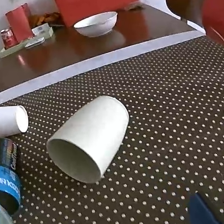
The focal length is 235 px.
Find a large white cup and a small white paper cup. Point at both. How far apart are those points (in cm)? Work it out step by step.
Large white cup: at (93, 142), depth ≈ 26.8 cm
Small white paper cup: at (1, 123), depth ≈ 43.3 cm
Difference in the image plane ≈ 18.1 cm
Depth difference = 43.3 − 26.8 = 16.5 cm
Distance = √(difference in the image plane² + depth difference²) = √(18.1² + 16.5²) = 24.5 cm
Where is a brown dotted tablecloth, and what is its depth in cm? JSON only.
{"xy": [168, 161], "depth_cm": 28.9}
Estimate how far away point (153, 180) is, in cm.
27.5
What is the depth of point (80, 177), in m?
0.313
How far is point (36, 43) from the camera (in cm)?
104.2
